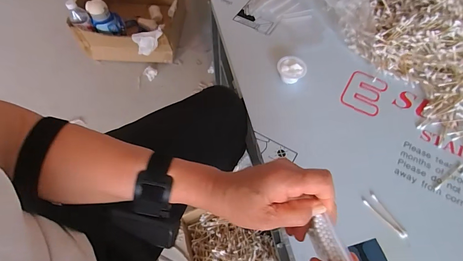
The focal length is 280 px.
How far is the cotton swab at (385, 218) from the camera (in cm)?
42.4
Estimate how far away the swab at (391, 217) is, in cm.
42.6
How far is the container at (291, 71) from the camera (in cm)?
54.6
